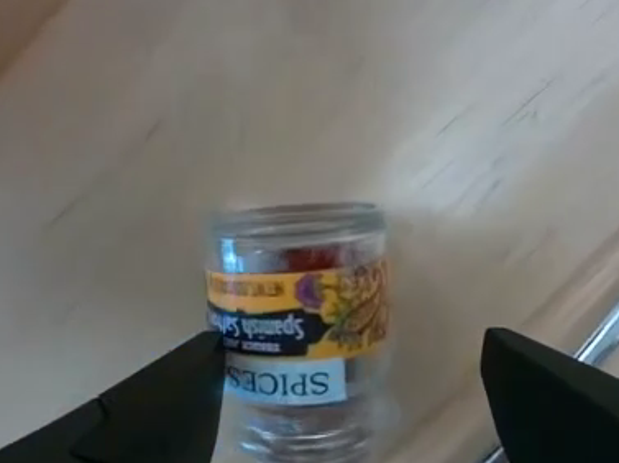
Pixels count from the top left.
**Question:** Horizontally speaking, is the metal spoon located at [598, 352] right of the tool tip?
[A] Yes
[B] No
**Answer:** [A]

**Question:** Quick one: gripper-relative move to the spice jar located at [294, 339], all three components (inches)?
**Answer:** 0.5 inches left, 0.2 inches up, 0.2 inches back

**Question:** How far is the metal spoon located at [598, 352] beyond where the jaws currently end, along the gripper axis?
[A] 1.3 inches
[B] 0.8 inches
[C] 2.0 inches
[D] 0.5 inches
**Answer:** [A]

**Question:** End effector frame, image vertical: up or down toward the metal spoon located at [598, 352]?
[A] up
[B] down
**Answer:** [B]

